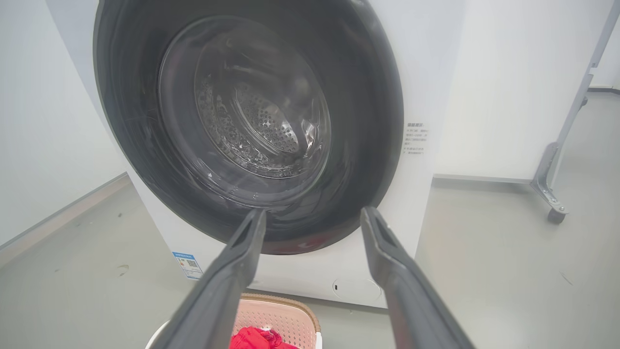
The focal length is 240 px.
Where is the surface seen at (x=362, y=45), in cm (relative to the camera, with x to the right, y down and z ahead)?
(5.7, -16.0, 25.7)

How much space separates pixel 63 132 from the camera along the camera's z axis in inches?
37.45

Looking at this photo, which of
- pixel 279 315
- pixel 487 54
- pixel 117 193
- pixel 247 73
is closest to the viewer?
pixel 247 73

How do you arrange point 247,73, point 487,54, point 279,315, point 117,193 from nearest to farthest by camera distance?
point 247,73 < point 279,315 < point 487,54 < point 117,193

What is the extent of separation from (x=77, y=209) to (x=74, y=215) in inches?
1.19

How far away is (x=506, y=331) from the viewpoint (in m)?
0.539

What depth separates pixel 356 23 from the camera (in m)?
0.248

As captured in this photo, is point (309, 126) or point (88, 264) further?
point (88, 264)

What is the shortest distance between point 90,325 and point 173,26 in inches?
30.95

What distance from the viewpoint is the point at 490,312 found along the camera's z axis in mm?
581

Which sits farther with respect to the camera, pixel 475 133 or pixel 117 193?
pixel 117 193

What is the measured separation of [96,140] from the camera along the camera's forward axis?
1.081m

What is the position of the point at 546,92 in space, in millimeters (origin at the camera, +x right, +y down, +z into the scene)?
(774, -329, 744)

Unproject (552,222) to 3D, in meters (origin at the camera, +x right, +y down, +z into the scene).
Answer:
(0.844, 0.099, 0.795)

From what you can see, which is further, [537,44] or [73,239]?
[73,239]

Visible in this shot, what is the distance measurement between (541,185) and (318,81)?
3.573 feet

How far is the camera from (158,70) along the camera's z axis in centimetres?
35.8

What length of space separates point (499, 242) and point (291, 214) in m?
0.717

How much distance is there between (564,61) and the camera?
68.5cm

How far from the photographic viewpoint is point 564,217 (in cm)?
79.9

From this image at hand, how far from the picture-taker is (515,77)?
29.16 inches

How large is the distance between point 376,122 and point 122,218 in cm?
116.4

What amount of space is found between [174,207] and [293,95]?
11.75 inches
